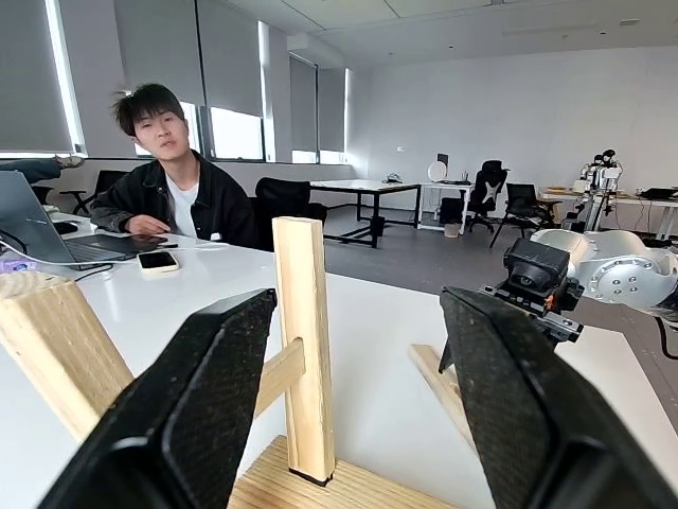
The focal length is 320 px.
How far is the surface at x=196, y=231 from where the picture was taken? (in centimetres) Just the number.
107.5
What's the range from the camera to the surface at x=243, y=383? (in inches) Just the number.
3.0
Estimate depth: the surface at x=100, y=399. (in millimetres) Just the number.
123
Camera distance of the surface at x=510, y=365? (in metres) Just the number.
0.061
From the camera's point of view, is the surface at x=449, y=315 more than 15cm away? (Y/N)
N
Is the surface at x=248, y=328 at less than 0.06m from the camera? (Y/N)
N
